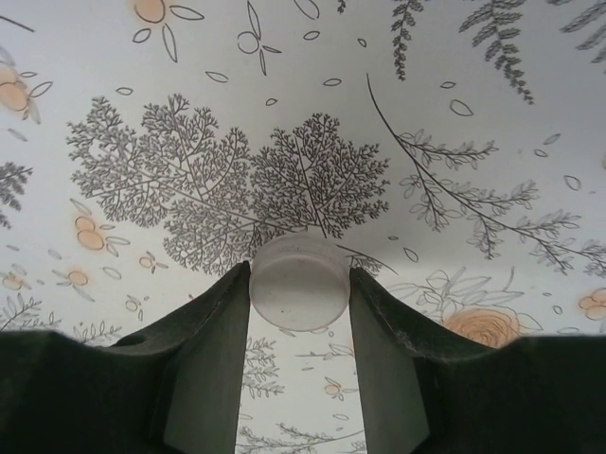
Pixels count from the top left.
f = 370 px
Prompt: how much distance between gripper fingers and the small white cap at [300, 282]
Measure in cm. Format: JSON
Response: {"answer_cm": 1.1}

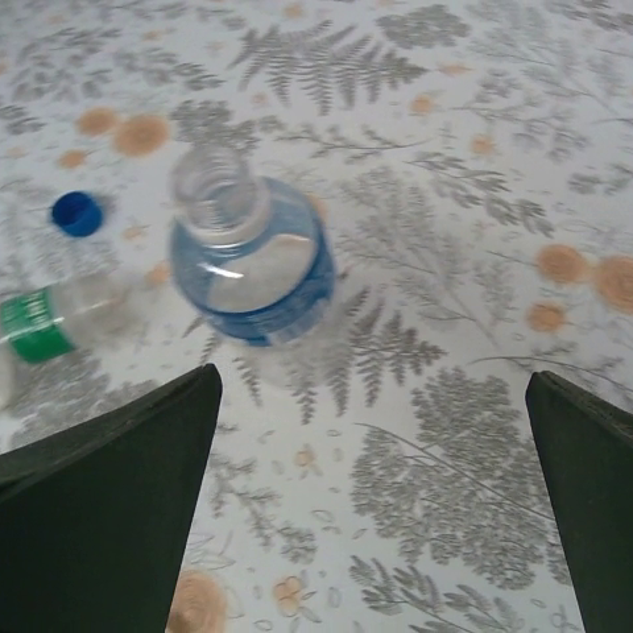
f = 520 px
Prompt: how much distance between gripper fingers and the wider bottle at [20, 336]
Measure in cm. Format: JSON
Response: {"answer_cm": 23.3}

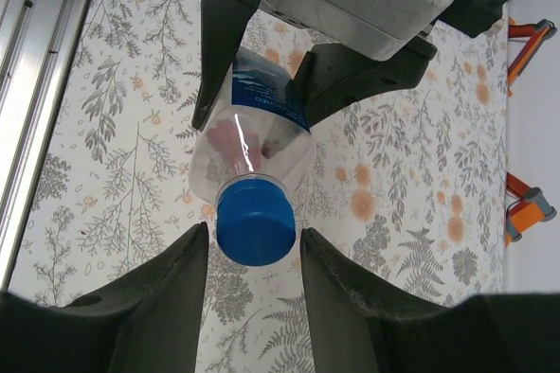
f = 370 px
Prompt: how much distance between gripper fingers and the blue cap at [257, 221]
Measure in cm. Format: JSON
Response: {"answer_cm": 1.6}

